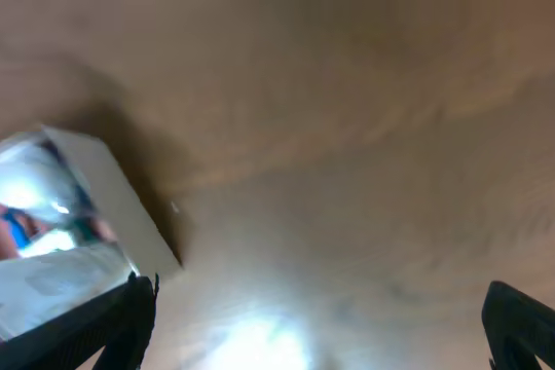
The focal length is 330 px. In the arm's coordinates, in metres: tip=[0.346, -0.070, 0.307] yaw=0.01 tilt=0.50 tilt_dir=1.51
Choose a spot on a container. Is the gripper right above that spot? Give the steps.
Container: pixel (105, 195)
Spot straight below the gripper: (308, 229)
Error right in the image: about -0.210 m
Error up in the image: about 0.037 m
Image right, in the arm's axes = (cos(yaw), sin(yaw)) = (cos(0.01), sin(0.01)) = (1.000, 0.010)
Image up, in the arm's axes = (-sin(yaw), cos(yaw)) = (-0.010, 1.000)
Move = error right * image right + error up * image up = -0.210 * (1.000, 0.010) + 0.037 * (-0.010, 1.000) = (-0.210, 0.035) m
Goal = tip + move = (0.346, -0.070) + (-0.210, 0.035) = (0.136, -0.035) m
Distance to move = sqrt((-0.210)^2 + 0.035^2) = 0.213 m
Lined up (within 0.02 m)? 0.213 >= 0.02, so no
